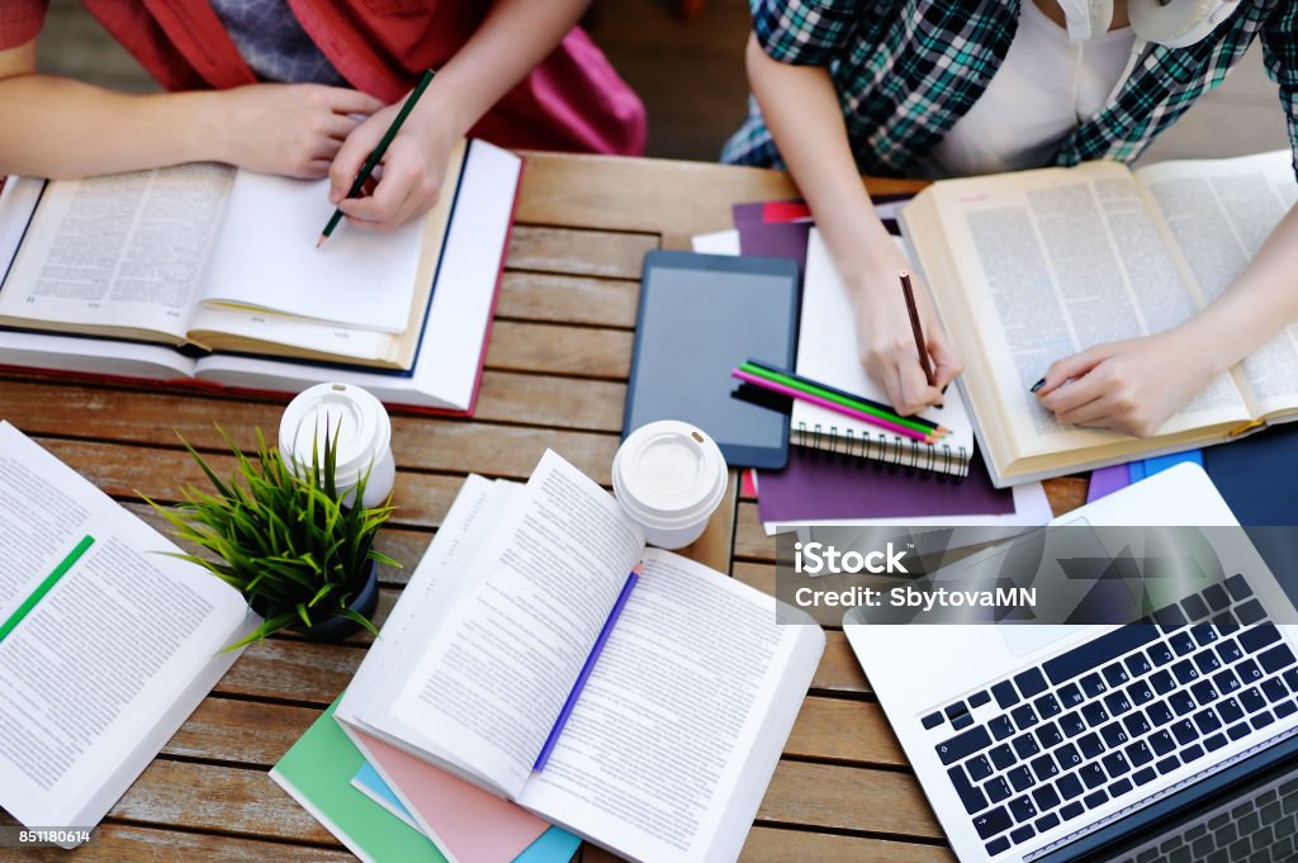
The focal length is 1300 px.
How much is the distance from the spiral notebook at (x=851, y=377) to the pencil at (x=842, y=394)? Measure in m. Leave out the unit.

0.021

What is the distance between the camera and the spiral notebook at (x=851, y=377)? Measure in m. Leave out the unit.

0.960

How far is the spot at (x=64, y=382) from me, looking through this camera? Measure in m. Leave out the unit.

0.983

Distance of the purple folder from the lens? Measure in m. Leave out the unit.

0.938

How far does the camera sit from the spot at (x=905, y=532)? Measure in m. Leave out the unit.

0.930

